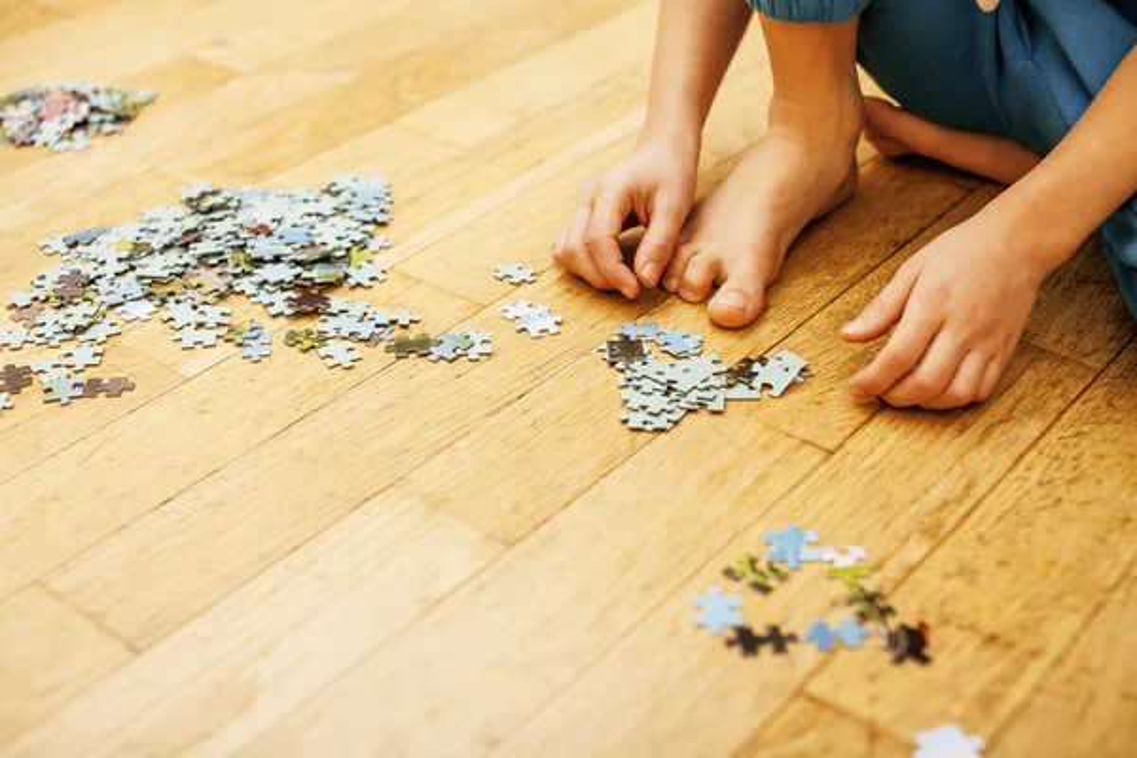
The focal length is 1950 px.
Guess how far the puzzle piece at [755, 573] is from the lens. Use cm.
Somewhere near 91.9cm.
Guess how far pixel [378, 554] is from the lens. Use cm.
Somewhere near 94.3cm.
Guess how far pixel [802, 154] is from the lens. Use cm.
Somewhere near 113.9cm.
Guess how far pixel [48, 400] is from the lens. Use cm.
Somewhere near 105.4cm.
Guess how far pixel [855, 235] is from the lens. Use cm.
Somewhere near 117.2cm.
